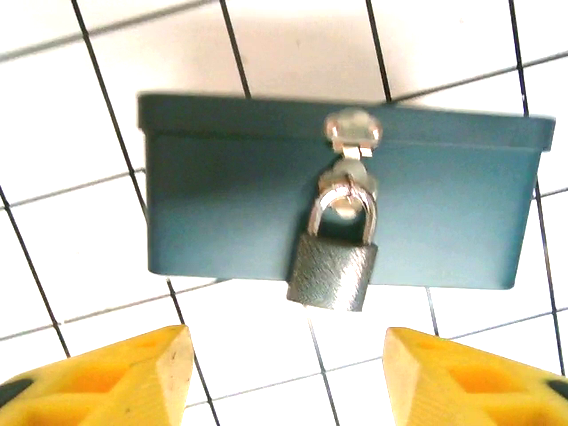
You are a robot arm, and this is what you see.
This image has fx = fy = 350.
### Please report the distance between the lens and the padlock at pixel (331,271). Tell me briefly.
About 140 millimetres.

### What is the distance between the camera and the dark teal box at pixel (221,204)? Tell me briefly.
About 142 millimetres from the camera.

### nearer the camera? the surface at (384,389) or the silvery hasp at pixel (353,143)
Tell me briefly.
The silvery hasp at pixel (353,143).

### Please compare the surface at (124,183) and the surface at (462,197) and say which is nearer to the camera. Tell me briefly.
Closer: the surface at (462,197)

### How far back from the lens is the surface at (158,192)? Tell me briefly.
Its depth is about 140 millimetres.

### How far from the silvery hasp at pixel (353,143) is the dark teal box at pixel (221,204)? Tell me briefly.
About 57 millimetres.

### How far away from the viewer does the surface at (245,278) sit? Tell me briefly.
The surface at (245,278) sits about 149 millimetres away.

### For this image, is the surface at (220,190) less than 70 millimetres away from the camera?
no

